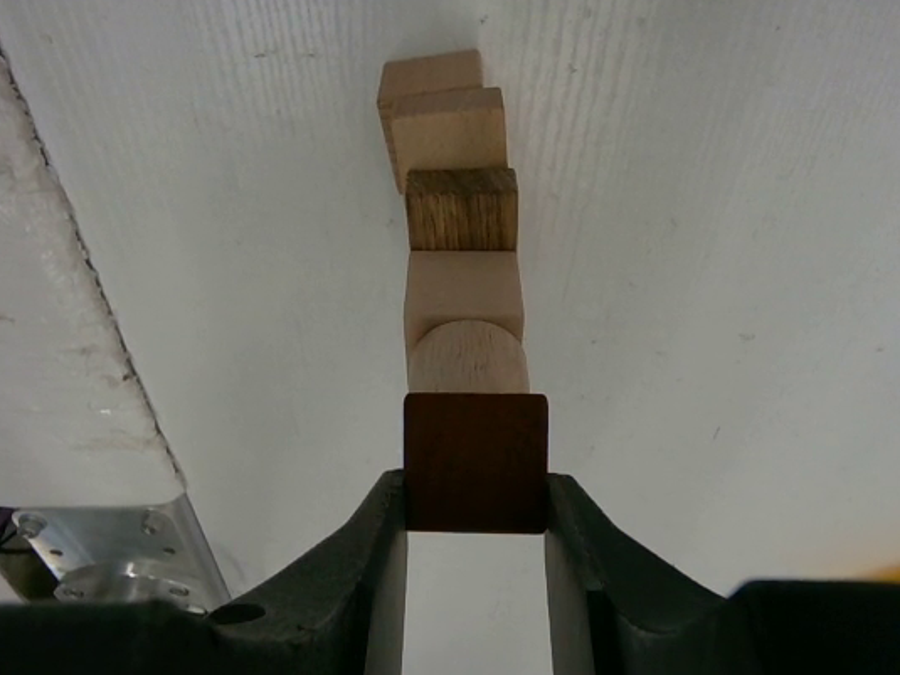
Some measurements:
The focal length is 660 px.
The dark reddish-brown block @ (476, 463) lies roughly 16 millimetres from the fingertips.
